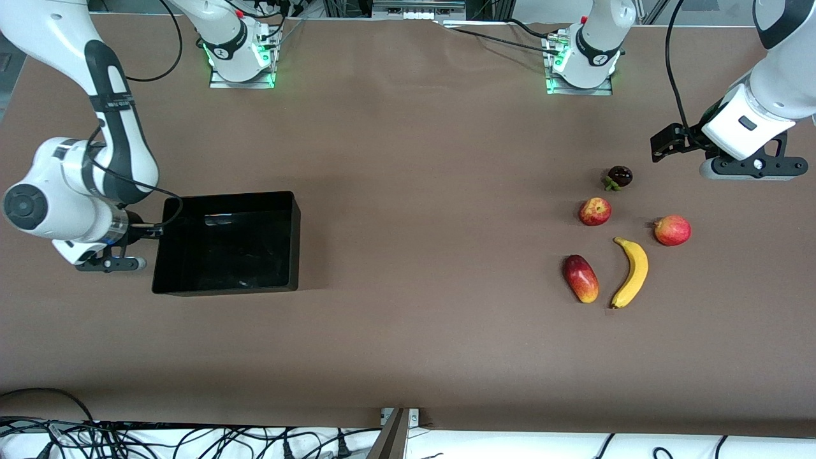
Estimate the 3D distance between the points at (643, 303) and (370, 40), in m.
1.08
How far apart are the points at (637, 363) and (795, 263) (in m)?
0.51
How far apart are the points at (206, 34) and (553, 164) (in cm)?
100.8
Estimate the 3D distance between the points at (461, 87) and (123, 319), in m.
1.11
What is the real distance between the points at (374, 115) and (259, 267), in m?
0.54
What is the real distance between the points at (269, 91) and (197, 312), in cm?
66.3
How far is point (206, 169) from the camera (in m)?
1.17
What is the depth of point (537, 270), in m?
1.08
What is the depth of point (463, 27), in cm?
130.6
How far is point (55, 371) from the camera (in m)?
0.99
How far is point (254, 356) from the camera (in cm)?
100.7
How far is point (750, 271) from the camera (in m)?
1.08
